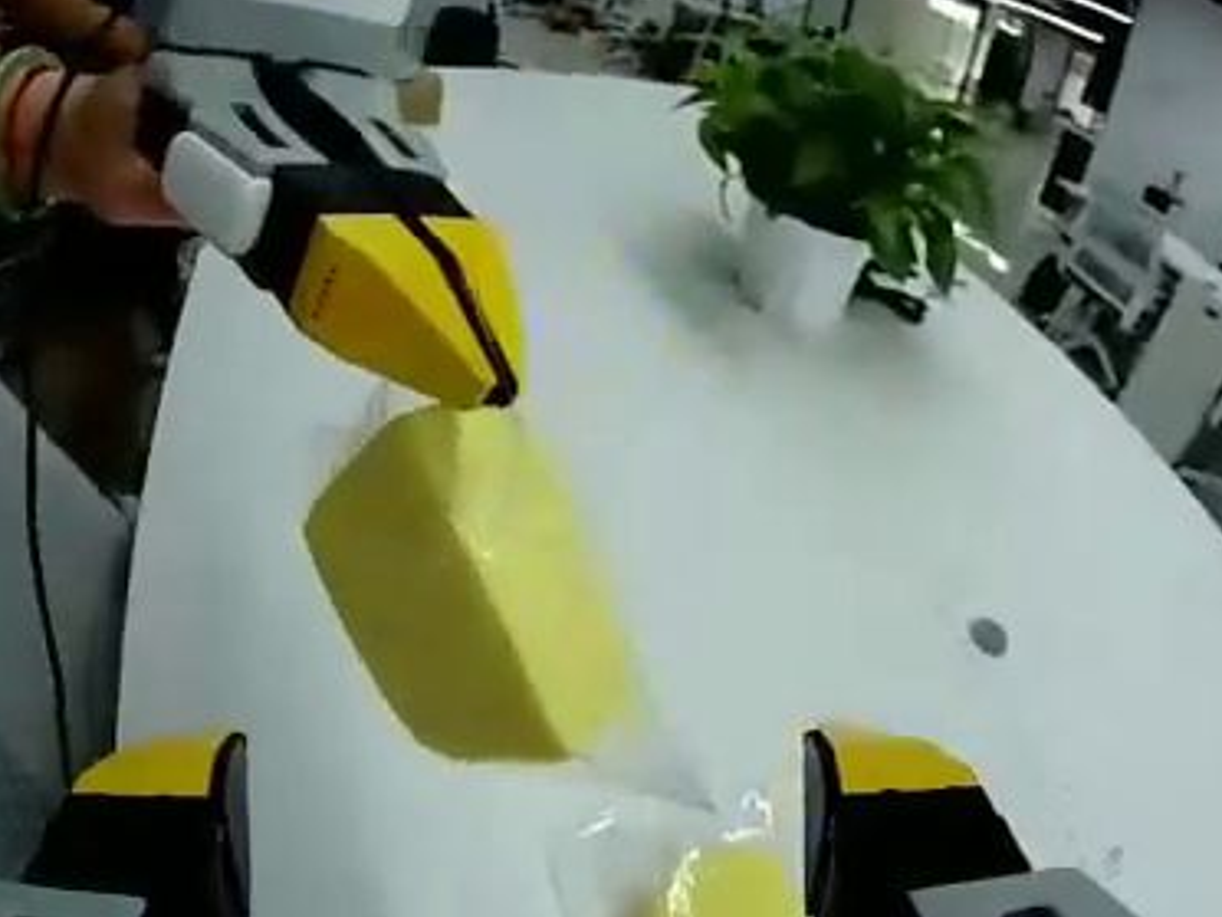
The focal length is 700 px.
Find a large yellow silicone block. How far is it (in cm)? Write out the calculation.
Position in the image: (448, 547)
Edge pixels: (388, 422), (557, 760)
Span in pixels = sqrt((557 - 388)^2 + (760 - 422)^2) = 378 px
Actual span ≈ 8.7 cm
Distance from the camera = focal length * actual span / span in pixels = 700 * 8.7 / 378 = 16.1 cm
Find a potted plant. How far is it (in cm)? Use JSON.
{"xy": [859, 169], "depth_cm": 59.6}
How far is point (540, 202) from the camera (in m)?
0.942
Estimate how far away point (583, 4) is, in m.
5.192
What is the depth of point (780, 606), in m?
0.453
